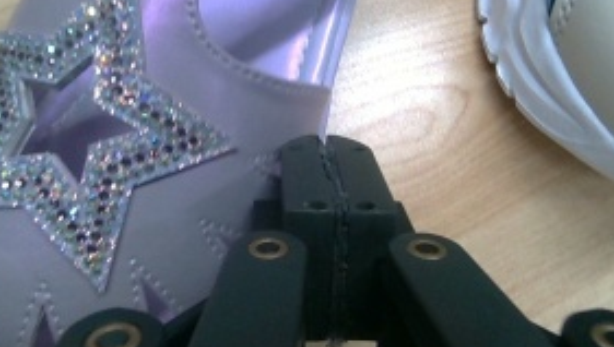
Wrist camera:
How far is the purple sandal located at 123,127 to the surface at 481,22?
4.7 inches
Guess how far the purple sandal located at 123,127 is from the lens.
3.4 inches
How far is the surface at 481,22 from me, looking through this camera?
6.1 inches
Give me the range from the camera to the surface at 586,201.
5.7 inches
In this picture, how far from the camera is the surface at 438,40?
5.9 inches
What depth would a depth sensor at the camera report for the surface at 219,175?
3.6 inches
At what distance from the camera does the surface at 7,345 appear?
3.2 inches
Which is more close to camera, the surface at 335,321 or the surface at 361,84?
the surface at 335,321
